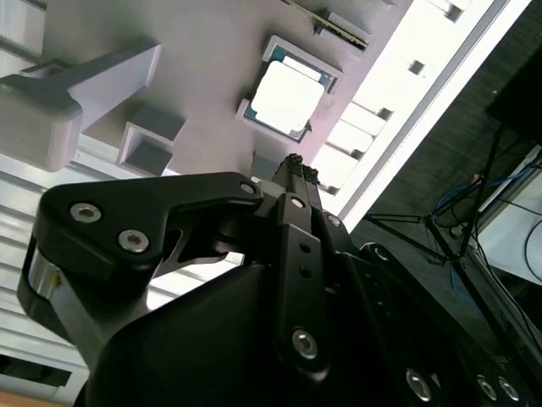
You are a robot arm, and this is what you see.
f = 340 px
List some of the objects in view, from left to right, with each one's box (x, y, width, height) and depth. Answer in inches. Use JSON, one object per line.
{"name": "gray plastic slot holder", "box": [117, 105, 68, 71], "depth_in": 10.6}
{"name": "black metal stand", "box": [363, 126, 165, 242], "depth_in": 39.2}

